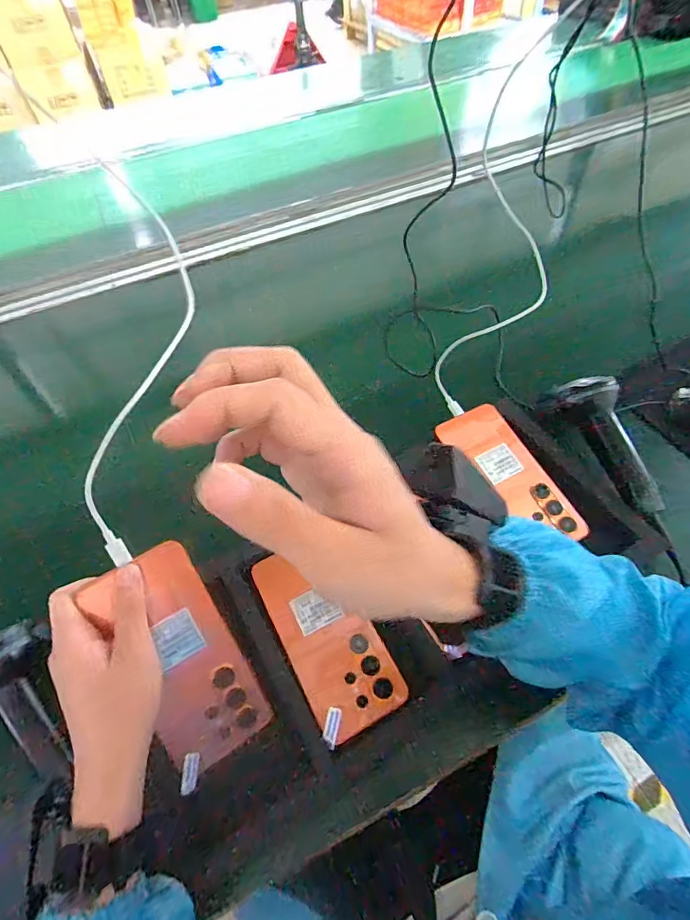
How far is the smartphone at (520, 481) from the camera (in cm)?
50.1
